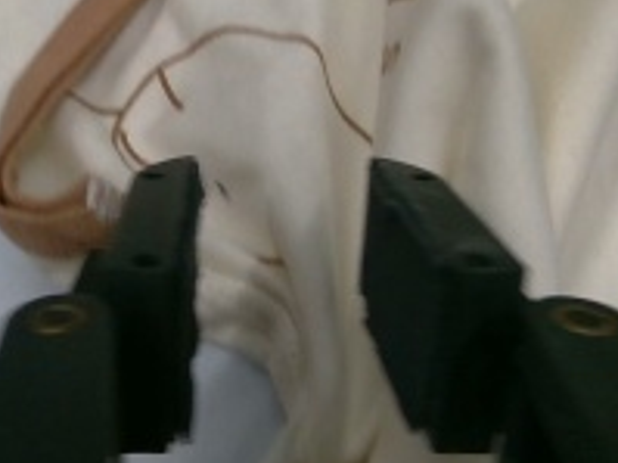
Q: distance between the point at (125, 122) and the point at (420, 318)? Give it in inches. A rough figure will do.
3 inches
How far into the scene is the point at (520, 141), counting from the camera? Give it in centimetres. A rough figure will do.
11 centimetres
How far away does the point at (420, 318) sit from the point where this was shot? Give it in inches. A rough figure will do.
3 inches
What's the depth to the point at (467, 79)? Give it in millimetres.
115 millimetres
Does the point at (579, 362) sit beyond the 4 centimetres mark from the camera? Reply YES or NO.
YES
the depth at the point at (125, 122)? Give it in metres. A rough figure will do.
0.12 metres
